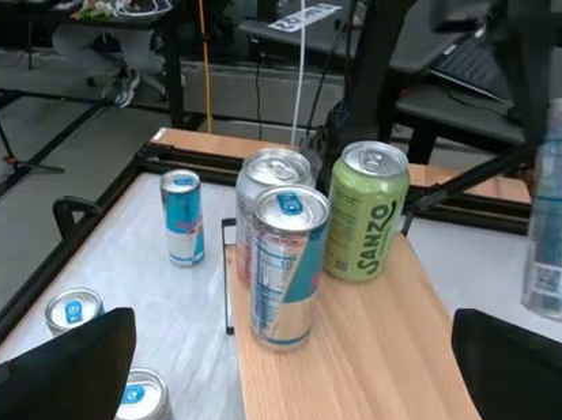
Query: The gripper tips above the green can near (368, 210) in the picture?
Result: No.
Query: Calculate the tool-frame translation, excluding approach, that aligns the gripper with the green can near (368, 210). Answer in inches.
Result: Shift 3.4 inches to the right and 1.5 inches down.
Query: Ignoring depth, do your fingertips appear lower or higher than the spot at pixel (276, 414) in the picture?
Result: In the picture, the fingertips appear higher than the spot at pixel (276, 414).
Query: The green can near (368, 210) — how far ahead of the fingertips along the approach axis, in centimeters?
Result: Roughly 25.8 centimeters.
